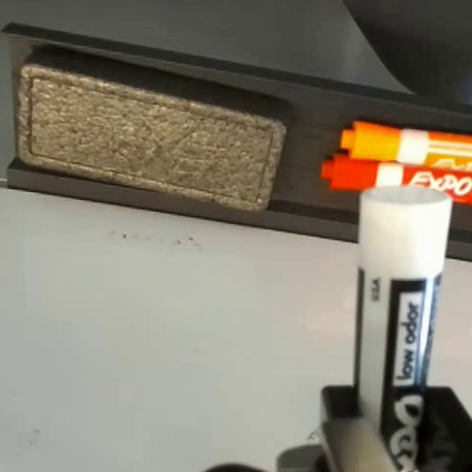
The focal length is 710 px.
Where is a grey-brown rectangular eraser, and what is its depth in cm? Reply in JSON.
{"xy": [123, 124], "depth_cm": 34.2}
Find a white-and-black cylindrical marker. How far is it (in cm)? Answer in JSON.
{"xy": [402, 211], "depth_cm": 13.1}
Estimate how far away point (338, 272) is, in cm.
35.9
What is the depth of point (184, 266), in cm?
33.9
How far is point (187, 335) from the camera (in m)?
0.29
